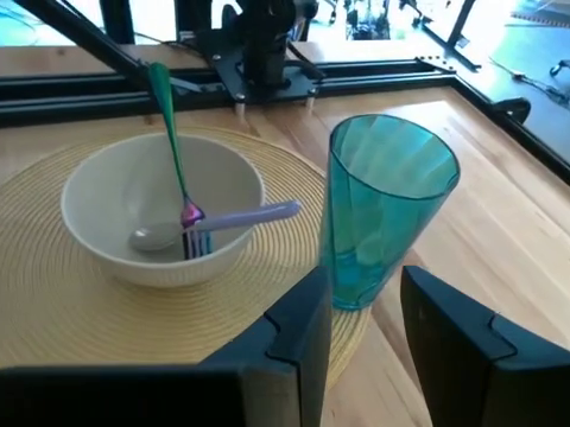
- On a slide of this picture viewed from its reverse side, which way from the purple-handled spoon @ x=152, y=237 is the blue faceted cup @ x=392, y=164, right or left?
- left
- To push the blue faceted cup @ x=392, y=164 toward the purple-handled spoon @ x=152, y=237, should I put my hand on the left or right side of the blue faceted cup @ x=392, y=164, as seen from the camera?
- right
- In normalised coordinates running from -1 at the right edge to +1 at the left edge, is the white bowl @ x=120, y=195's horizontal coordinate positive or negative?
- positive
